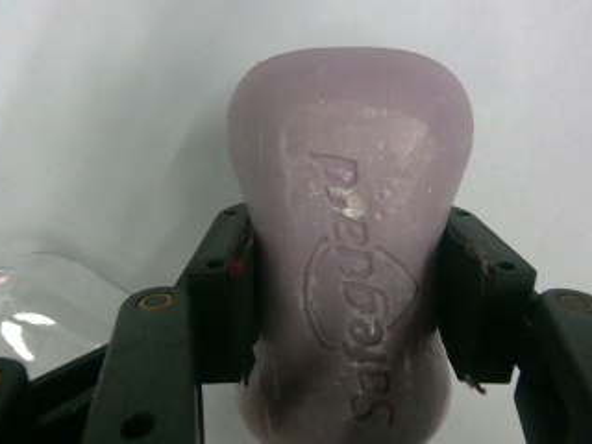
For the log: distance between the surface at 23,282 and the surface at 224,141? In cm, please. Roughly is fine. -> That's roughly 9 centimeters.
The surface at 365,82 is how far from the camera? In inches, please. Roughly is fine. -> The camera is 3 inches from the surface at 365,82.
